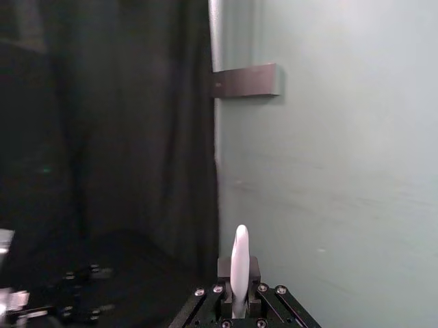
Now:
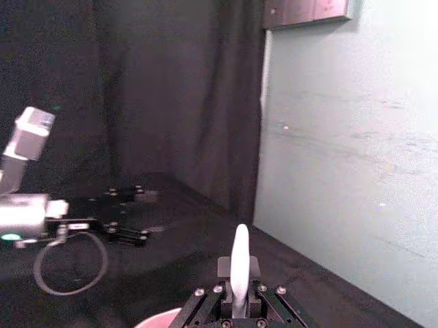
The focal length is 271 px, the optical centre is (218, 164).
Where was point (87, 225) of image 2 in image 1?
[45, 312]
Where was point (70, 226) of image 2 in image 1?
[29, 315]
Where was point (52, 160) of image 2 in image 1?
[21, 231]
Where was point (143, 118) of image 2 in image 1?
[108, 183]
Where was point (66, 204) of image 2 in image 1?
[27, 295]
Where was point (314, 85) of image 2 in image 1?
[257, 146]
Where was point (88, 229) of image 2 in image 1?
[46, 315]
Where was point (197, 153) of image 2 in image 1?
[162, 208]
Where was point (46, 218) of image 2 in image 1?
[7, 311]
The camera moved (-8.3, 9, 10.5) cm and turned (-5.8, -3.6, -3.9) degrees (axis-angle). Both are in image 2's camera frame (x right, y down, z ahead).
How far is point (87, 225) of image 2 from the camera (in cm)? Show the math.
In image 1: (45, 312)
Lens distortion: small
Corrected for the turn = (45, 312) rotated by (5.8, 3.6, 3.9) degrees = (67, 263)
Disparity in y = 263 − 225 = 38 px
Pixels from centre = 263 − 164 = 99 px
Depth = (focal length × move down − pixels from centre × move ahead) / disparity = (271 × 9 − 99 × 10.5) / 38 = (2439 − 1039.5) / 38 = 1399.5 / 38 = 36.8 cm
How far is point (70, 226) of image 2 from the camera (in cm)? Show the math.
In image 1: (29, 315)
Lens distortion: small
Corrected for the turn = (29, 315) rotated by (5.8, 3.6, 3.9) degrees = (53, 264)
Disparity in y = 264 − 226 = 38 px
Pixels from centre = 264 − 164 = 100 px
Depth = (focal length × move down − pixels from centre × move ahead) / disparity = (271 × 9 − 100 × 10.5) / 38 = (2439 − 1050) / 38 = 1389 / 38 = 36.6 cm
